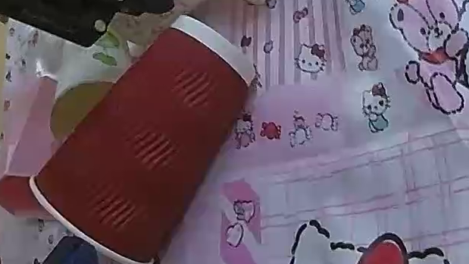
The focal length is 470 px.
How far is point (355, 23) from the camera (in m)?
0.267
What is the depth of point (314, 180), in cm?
24.1
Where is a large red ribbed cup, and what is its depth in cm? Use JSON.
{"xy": [125, 176], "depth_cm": 22.7}
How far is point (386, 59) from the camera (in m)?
0.246
